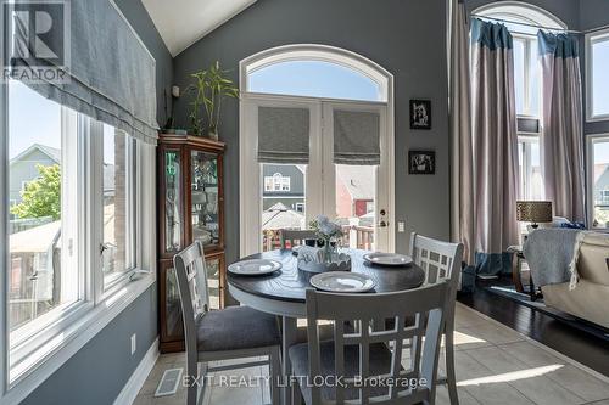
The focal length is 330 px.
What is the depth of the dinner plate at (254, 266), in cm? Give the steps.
Edges: (227, 267), (281, 267)
True size ≈ 30.7 cm
Size in the image = 281 - 227 = 54 px
Depth = focal length × true size / size in the image = 330 × 30.7 / 54 = 187.6 cm
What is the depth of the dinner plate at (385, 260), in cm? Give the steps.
Edges: (363, 257), (412, 260)
True size ≈ 30.9 cm
Size in the image = √((412 - 363)² + (260 - 257)²) = 49 px
Depth = focal length × true size / size in the image = 330 × 30.9 / 49 = 208.1 cm
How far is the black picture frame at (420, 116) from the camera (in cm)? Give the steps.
Edges: (420, 99), (420, 130)
True size ≈ 36.4 cm
Size in the image = 130 - 99 = 31 px
Depth = focal length × true size / size in the image = 330 × 36.4 / 31 = 387.5 cm
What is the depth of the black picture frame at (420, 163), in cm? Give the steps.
Edges: (408, 162), (435, 162)
True size ≈ 33.0 cm
Size in the image = 435 - 408 = 27 px
Depth = focal length × true size / size in the image = 330 × 33.0 / 27 = 403.3 cm
